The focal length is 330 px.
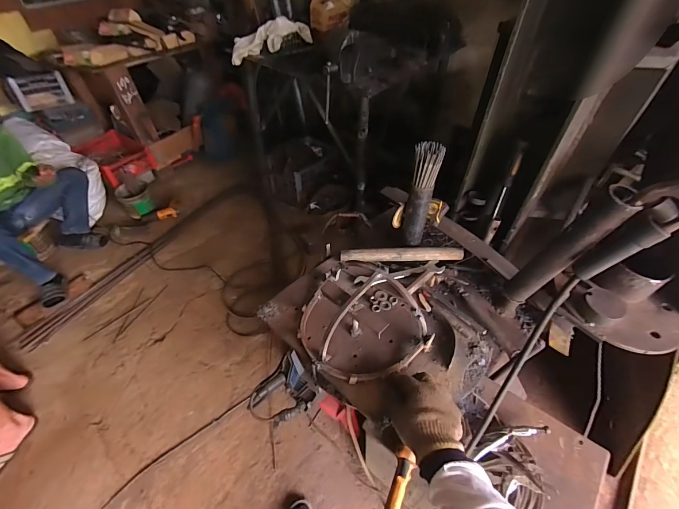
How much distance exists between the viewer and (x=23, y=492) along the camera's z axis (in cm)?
111.6

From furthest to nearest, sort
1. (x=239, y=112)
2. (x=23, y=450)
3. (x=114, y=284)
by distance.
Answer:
1. (x=239, y=112)
2. (x=114, y=284)
3. (x=23, y=450)

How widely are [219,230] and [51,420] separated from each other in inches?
42.95

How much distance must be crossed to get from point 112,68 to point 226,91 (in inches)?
30.95

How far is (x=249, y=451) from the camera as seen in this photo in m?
1.237

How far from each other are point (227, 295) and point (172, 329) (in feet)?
0.966

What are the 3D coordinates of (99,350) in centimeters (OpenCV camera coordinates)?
(-109.7, 43.7, 151.1)

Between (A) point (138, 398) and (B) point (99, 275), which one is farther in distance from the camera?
(B) point (99, 275)

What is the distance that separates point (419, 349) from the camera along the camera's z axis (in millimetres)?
628

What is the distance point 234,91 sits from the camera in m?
2.445

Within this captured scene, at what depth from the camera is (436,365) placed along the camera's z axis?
619 mm

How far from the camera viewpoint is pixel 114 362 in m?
1.466

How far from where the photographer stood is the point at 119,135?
7.281 ft

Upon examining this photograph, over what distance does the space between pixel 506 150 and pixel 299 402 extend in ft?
2.953

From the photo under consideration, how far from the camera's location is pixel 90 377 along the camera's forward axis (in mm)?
1421

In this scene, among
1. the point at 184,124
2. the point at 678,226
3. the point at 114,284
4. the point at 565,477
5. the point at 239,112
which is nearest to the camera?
the point at 678,226

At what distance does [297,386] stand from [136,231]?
1523 mm

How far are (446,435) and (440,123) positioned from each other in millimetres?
1872

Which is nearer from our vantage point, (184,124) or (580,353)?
(580,353)

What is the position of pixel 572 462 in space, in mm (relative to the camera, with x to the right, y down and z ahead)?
(544, 485, 772)

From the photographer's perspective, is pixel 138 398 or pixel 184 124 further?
pixel 184 124

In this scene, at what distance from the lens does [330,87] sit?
1230mm

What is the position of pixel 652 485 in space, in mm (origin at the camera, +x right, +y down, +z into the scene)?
(1088, 801, 1147)
